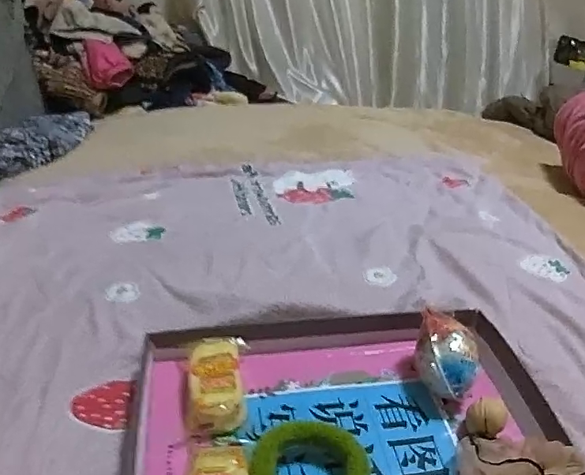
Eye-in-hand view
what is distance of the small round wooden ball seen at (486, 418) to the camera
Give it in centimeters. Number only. 31.6
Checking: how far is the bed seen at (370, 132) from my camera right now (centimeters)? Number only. 123.8
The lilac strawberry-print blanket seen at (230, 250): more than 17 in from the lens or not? Yep
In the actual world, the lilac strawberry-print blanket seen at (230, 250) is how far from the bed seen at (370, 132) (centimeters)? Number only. 77.9
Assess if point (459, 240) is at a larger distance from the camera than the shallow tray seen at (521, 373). Yep
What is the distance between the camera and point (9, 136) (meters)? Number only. 1.077
